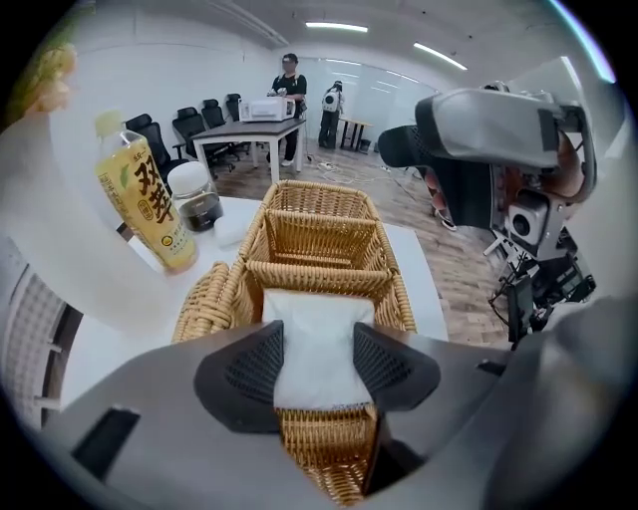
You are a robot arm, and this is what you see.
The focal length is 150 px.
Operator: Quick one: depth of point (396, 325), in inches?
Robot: Close to 3.9in.
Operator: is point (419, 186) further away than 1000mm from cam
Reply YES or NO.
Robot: YES
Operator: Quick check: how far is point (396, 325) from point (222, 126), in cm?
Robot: My estimate is 194.8cm.
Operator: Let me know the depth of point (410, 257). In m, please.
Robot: 0.253m from the camera.
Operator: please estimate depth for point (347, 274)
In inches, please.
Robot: Estimated at 4.4in.
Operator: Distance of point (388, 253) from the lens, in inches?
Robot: The camera is 5.0in from point (388, 253).
